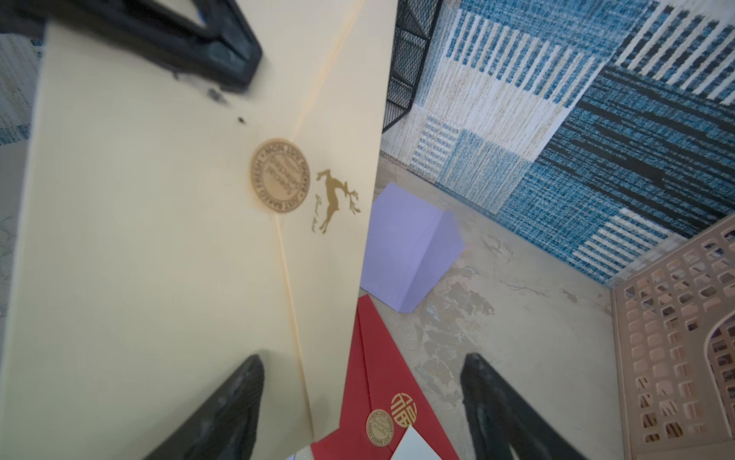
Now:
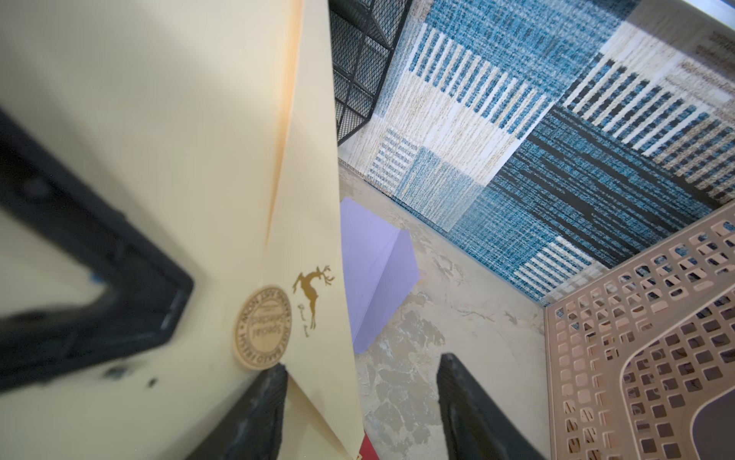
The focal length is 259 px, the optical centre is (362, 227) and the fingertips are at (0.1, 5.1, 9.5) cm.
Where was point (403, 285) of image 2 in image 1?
[448, 255]
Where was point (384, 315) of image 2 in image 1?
[429, 282]
